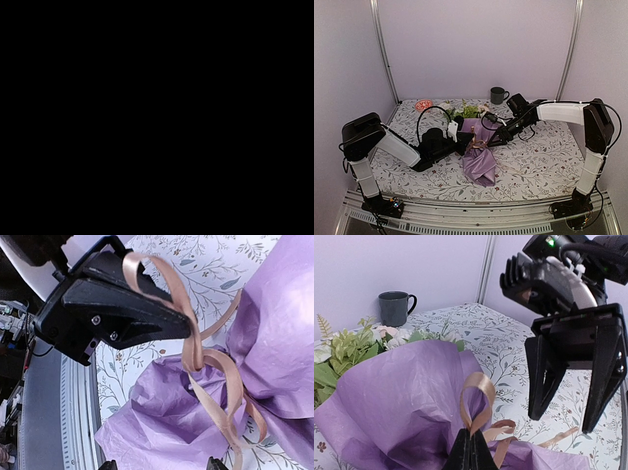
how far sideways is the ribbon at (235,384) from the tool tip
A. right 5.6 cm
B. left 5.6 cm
A. right 5.6 cm
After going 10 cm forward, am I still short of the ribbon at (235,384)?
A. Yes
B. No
B. No
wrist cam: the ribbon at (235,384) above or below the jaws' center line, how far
Up 1.9 cm.
